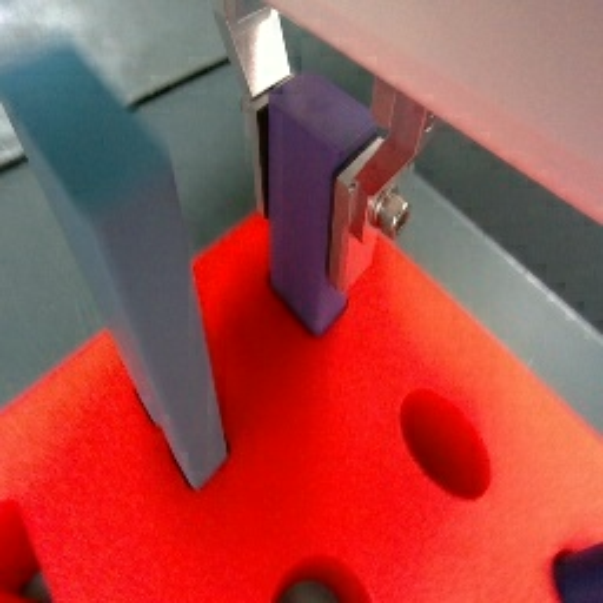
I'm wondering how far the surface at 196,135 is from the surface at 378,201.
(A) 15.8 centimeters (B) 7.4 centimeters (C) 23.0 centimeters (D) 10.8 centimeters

C

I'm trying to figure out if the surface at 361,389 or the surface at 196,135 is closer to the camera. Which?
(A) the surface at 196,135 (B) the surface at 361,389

B

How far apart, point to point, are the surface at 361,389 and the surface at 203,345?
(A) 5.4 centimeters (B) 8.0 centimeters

B

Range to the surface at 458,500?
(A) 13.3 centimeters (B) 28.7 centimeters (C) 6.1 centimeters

A

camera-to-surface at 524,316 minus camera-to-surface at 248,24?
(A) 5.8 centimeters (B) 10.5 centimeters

B

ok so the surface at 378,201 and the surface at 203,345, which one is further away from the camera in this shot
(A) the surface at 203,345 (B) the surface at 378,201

B

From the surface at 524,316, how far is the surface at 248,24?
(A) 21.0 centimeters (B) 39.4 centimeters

A

